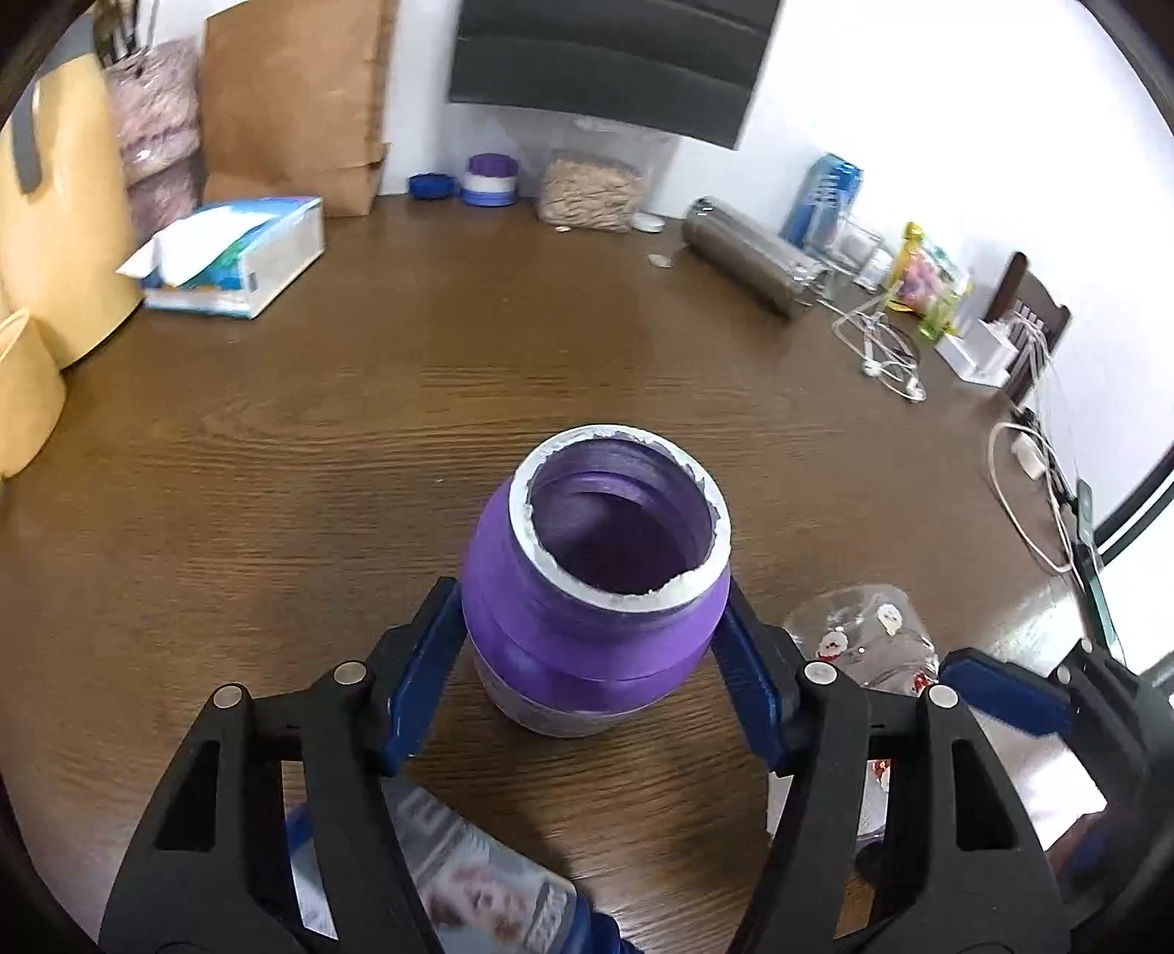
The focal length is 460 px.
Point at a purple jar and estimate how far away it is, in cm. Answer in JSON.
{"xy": [596, 564], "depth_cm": 12.1}
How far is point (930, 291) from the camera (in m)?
0.51
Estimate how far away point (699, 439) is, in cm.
25.0
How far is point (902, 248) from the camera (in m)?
0.53
